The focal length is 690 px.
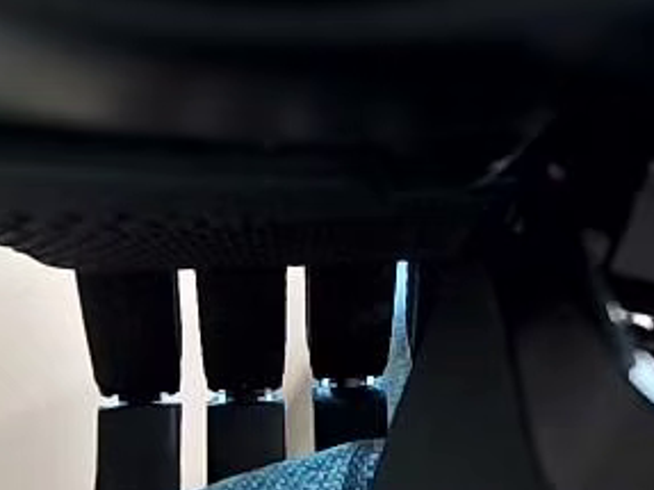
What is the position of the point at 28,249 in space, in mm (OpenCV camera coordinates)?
(-37, 1, 84)

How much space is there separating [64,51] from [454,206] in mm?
38

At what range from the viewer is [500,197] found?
70 millimetres

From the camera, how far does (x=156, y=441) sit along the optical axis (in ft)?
0.45

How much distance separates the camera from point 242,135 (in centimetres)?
6.3

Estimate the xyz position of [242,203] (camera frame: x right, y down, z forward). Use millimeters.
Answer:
(-8, -4, 69)

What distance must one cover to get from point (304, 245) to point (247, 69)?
0.096ft

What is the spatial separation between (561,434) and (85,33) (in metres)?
0.05

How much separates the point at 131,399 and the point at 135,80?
98 millimetres

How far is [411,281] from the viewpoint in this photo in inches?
4.08

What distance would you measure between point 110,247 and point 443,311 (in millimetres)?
40

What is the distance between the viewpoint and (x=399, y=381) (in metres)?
0.13

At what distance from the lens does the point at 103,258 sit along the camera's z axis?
3.44 inches

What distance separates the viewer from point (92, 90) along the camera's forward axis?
0.06 m

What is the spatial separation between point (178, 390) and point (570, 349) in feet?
0.34

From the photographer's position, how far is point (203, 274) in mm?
129

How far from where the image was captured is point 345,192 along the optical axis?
0.220ft

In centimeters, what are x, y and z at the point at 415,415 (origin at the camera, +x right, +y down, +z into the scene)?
(1.0, 2.0, 7.7)
